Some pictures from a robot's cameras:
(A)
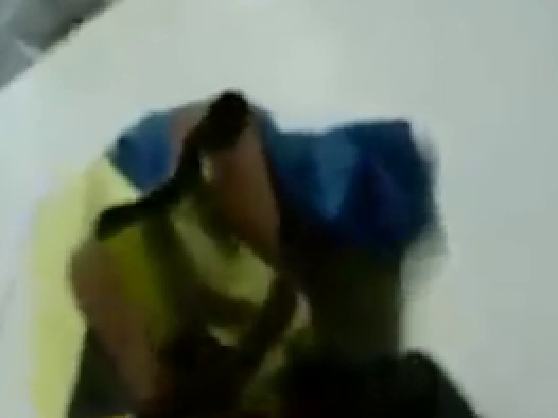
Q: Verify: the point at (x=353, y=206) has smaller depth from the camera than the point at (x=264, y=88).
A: Yes.
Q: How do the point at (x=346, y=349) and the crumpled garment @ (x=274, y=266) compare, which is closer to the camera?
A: The crumpled garment @ (x=274, y=266).
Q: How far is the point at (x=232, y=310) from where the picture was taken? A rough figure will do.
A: Approx. 16 centimetres.
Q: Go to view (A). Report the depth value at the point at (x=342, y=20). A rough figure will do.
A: Approx. 35 centimetres.
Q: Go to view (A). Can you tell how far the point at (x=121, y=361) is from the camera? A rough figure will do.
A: Approx. 12 centimetres.
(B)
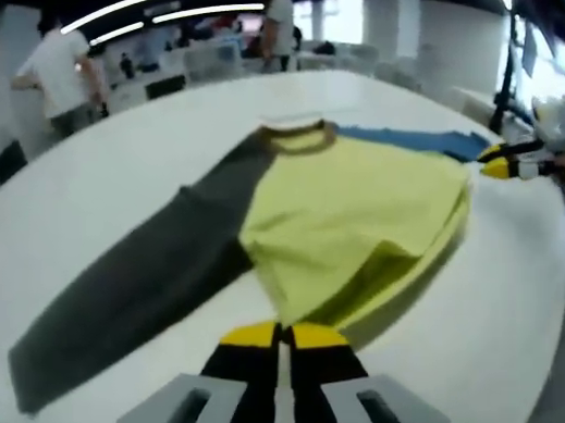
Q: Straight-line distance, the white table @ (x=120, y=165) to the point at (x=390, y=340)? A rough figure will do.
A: Approx. 44 centimetres.
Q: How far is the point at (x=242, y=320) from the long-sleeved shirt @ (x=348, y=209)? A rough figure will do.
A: Approx. 13 centimetres.
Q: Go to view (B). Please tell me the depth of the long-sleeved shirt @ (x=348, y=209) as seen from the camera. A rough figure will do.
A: Approx. 20 centimetres.
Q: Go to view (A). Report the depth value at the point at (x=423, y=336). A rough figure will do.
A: Approx. 18 centimetres.
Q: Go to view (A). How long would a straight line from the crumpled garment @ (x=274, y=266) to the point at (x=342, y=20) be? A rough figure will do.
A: Approx. 26 centimetres.
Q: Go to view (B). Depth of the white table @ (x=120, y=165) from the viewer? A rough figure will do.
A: Approx. 33 centimetres.
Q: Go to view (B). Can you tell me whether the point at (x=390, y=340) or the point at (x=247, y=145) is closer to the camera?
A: The point at (x=390, y=340).
